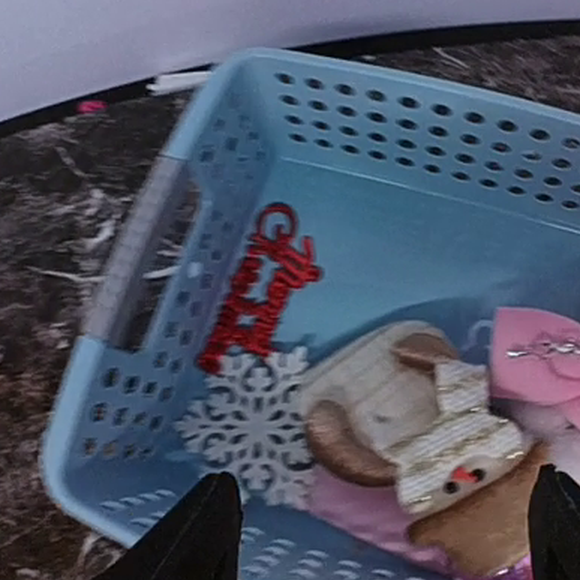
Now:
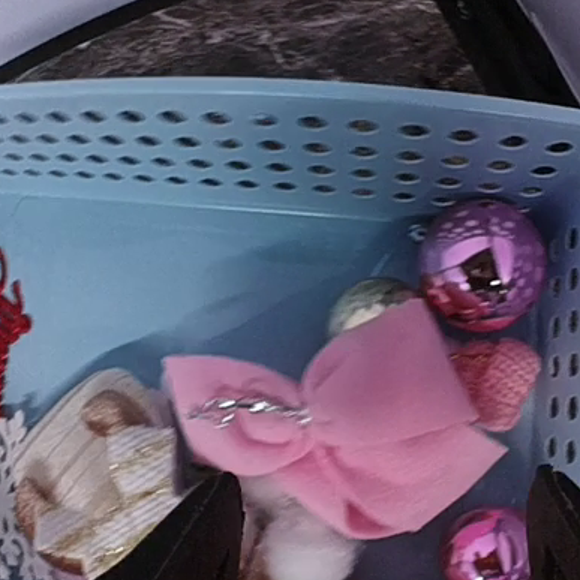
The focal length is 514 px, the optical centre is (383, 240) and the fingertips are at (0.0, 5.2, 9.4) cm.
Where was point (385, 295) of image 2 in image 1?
out of view
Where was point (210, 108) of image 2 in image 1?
[535, 125]
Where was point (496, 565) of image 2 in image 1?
out of view
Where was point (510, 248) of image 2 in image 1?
out of view
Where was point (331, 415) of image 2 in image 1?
out of view
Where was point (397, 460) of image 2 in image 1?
out of view
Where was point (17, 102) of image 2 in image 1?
[369, 79]
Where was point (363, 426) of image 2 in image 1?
out of view
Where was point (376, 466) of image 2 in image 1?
out of view
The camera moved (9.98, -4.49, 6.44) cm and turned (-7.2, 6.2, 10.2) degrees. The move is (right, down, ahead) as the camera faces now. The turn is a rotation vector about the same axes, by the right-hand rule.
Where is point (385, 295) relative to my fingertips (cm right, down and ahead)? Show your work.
In image 1: out of view, so can't triangulate
Depth by eye ~ 17.5 cm
Right of the camera = (x - centre x) * depth / focal length = (385 - 383) * 17.5 / 514 = 0.1 cm
Down from the camera = (y - centre y) * depth / focal length = (295 - 240) * 17.5 / 514 = 1.9 cm
From the fingertips = (right, down, depth) - fingertips = (0.1, 1.9, 17.5) - (0.0, 5.2, 9.4) = (0.1, -3.3, 8.1) cm
Between the fingers? no
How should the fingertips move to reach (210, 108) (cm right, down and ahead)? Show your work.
In image 1: (535, 125)
Lens distortion: too large to triangulate
Depth by eye ~ 14.9 cm
Right of the camera ~ -5.3 cm
Down from the camera ~ -4.1 cm
From the fingertips = (right, down, depth) - fingertips = (-5.3, -4.1, 14.9) - (0.0, 5.2, 9.4) = (-5.3, -9.3, 5.5) cm
Between the fingers? no
